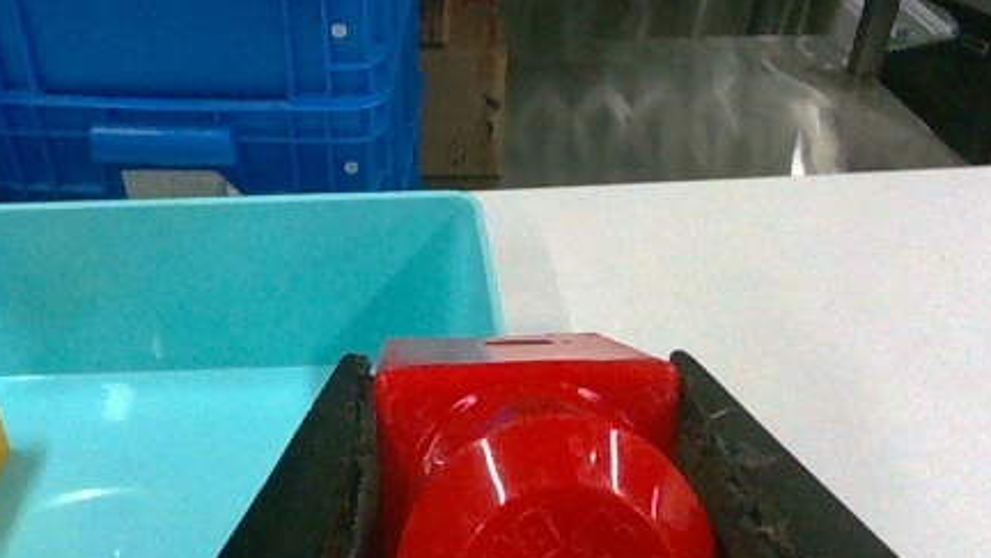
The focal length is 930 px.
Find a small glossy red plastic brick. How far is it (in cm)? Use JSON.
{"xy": [547, 538], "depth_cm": 7.1}
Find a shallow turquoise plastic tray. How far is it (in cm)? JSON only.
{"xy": [154, 343], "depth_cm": 46.8}
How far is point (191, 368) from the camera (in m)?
0.476
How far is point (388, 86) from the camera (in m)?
0.669
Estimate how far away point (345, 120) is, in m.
0.655
